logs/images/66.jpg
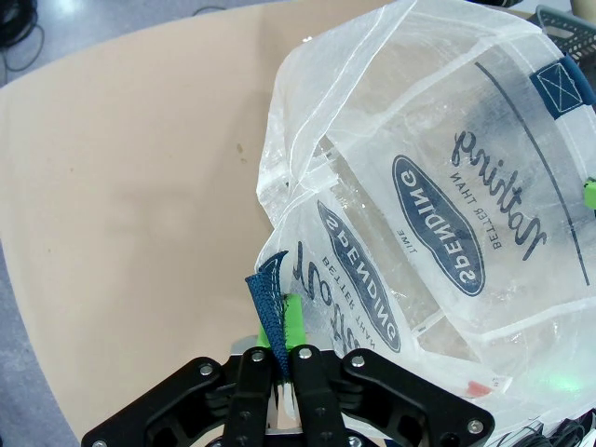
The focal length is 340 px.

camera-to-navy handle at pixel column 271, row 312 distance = 13cm
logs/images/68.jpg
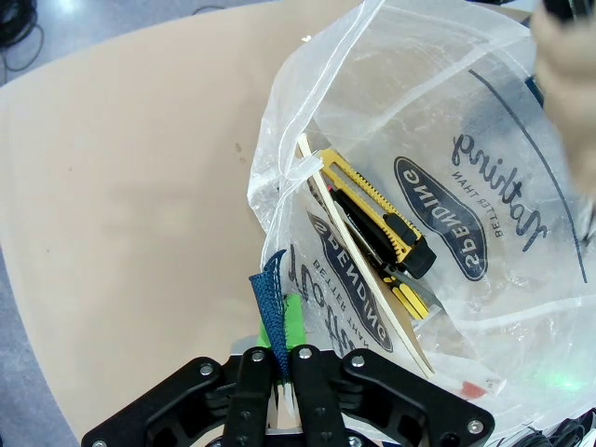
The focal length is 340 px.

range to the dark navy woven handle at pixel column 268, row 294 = 12cm
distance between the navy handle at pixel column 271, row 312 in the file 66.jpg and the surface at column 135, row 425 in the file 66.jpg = 7cm
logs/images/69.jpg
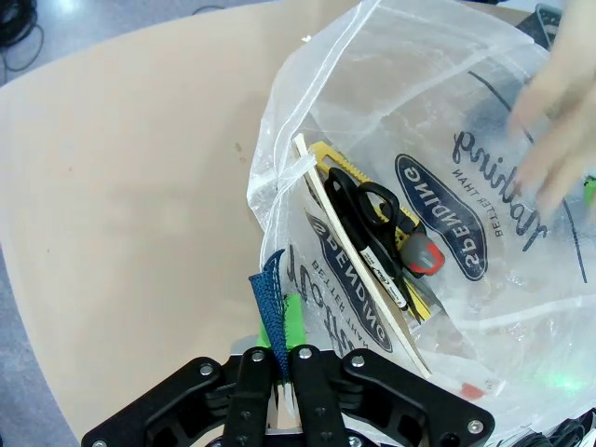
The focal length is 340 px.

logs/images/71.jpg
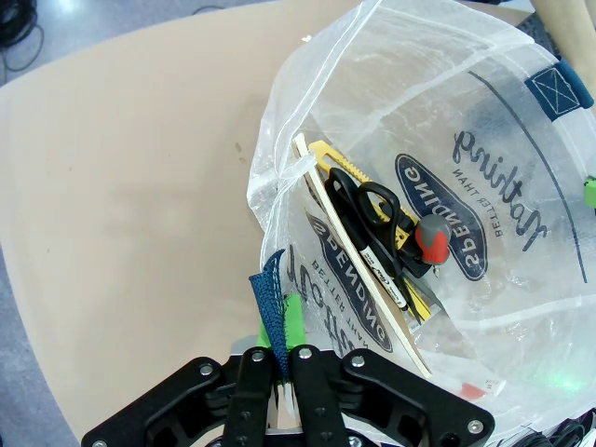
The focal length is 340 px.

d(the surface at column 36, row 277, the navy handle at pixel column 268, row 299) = 35cm
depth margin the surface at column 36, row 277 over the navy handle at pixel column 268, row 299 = 19cm
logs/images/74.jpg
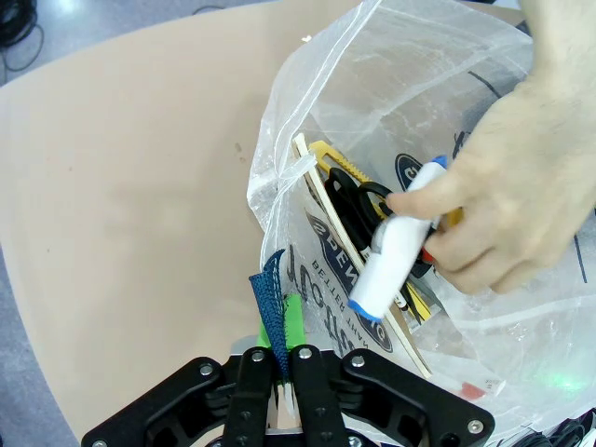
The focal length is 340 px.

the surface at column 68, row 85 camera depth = 30cm
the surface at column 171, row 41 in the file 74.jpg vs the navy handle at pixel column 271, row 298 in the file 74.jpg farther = the surface at column 171, row 41 in the file 74.jpg
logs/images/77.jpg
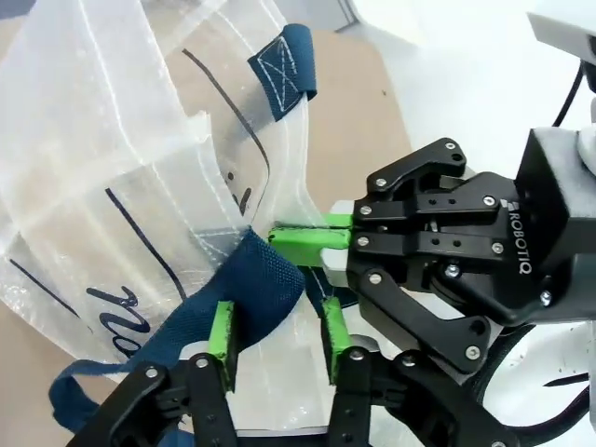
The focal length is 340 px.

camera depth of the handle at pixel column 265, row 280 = 13cm
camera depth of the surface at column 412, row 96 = 133cm
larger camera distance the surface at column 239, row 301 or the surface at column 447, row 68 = the surface at column 447, row 68
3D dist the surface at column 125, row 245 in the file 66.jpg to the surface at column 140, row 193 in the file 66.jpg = 6cm
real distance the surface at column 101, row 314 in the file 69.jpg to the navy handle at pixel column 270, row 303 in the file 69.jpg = 30cm
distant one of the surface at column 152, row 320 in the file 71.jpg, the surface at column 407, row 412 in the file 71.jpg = the surface at column 152, row 320 in the file 71.jpg
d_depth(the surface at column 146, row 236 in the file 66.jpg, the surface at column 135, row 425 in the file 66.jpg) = 26cm
